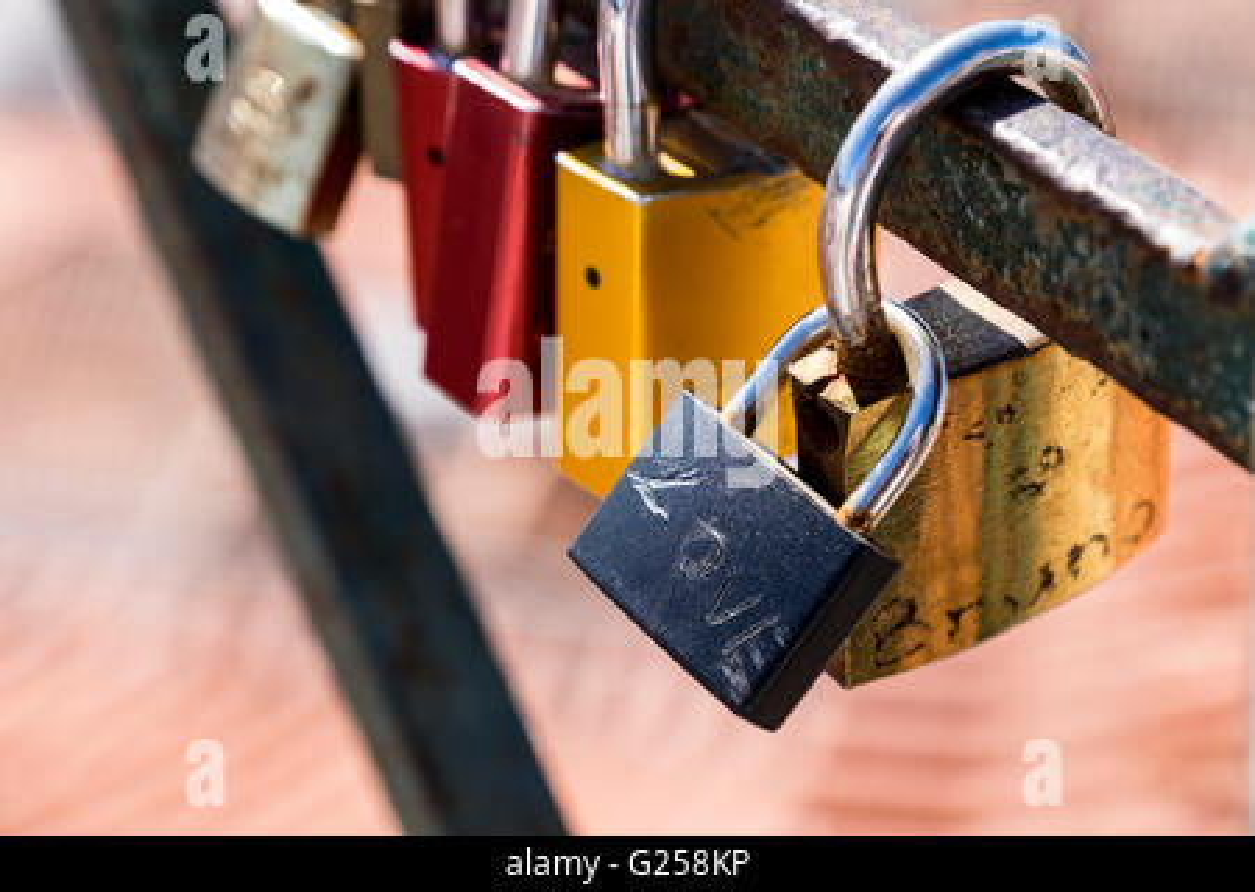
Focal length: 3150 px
Input: open gripper how much for the black padlock seen at 754,533, in cm? Digits only.
Output: 3.3
Input: Measure the chrome shackle loop seen at 902,126 for me, longest side. Give it in cm. Digits only.
Output: 3.8
Input: How wide does the chrome shackle loop seen at 902,126 measure, in cm? Digits only.
Output: 2.7
